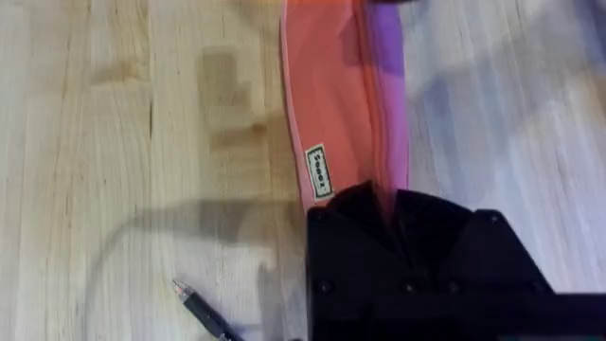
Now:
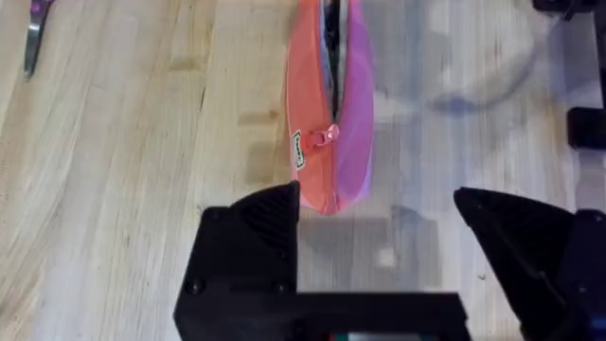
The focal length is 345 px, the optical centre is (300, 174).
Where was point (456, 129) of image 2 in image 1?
[493, 117]
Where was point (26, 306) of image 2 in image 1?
out of view
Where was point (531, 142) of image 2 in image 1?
[579, 122]
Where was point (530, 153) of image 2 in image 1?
[581, 136]
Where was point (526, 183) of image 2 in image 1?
[584, 173]
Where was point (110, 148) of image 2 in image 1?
[14, 213]
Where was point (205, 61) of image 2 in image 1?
[145, 62]
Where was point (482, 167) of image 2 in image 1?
[532, 161]
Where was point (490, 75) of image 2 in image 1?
[517, 44]
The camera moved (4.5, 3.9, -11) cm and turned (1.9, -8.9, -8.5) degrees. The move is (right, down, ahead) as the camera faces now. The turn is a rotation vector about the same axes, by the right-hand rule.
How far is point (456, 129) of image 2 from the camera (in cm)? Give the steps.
In image 1: (493, 117)
Lens distortion: small
Corrected for the turn = (493, 117) rotated by (-1.9, 8.9, 8.5) degrees = (576, 159)
Disparity in x = 576 - 456 = 120 px
Pixels from centre = 576 - 300 = 276 px
Depth = (focal length * move right - pixels from centre * move ahead) / disparity = (345 * 4.5 - 276 * (-11)) / 120 = (1552.5 - (-3036)) / 120 = 4588.5 / 120 = 38.2 cm
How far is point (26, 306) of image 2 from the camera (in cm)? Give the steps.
In image 1: out of view, so can't triangulate
Depth by eye ≈ 35.3 cm
